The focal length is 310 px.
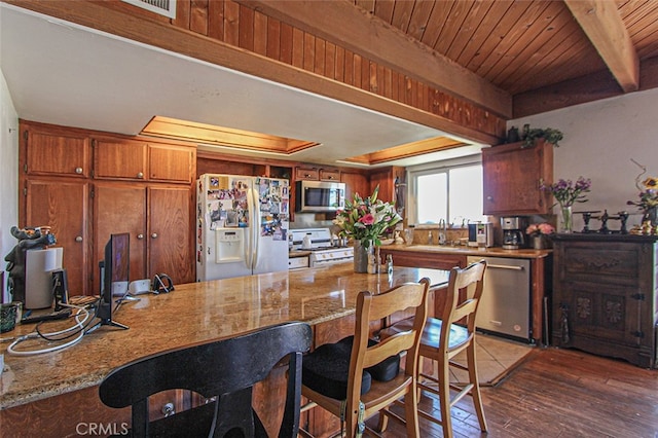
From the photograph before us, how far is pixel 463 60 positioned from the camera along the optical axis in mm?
2750

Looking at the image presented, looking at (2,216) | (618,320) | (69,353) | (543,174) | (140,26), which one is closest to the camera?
(69,353)

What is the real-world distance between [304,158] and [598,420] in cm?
379

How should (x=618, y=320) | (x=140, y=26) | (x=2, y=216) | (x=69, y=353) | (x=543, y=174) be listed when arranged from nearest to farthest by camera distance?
(x=69, y=353) < (x=140, y=26) < (x=2, y=216) < (x=618, y=320) < (x=543, y=174)

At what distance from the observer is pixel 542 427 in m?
1.82

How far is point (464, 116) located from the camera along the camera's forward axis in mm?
3031

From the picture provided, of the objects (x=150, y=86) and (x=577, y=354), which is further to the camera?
(x=577, y=354)

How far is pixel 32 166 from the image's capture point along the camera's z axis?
2576 millimetres

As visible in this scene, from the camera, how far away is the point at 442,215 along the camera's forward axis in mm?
4633

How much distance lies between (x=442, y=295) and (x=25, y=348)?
3158 millimetres

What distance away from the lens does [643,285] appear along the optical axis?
8.39 ft

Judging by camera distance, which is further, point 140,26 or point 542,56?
point 542,56

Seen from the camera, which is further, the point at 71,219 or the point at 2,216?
the point at 71,219

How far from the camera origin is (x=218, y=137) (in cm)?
358

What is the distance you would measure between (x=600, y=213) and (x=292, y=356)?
11.9ft

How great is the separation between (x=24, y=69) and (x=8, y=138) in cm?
63

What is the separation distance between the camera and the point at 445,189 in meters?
4.61

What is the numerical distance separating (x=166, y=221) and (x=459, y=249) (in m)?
3.31

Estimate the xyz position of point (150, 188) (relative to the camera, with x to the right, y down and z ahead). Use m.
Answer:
(-1.83, -0.31, 3.15)

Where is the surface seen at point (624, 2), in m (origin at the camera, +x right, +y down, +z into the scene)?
(2.01, -1.47, 2.10)

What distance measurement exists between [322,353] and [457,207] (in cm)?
368

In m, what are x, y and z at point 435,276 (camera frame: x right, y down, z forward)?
(0.73, 0.39, 2.11)

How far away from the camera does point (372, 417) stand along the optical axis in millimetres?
1945
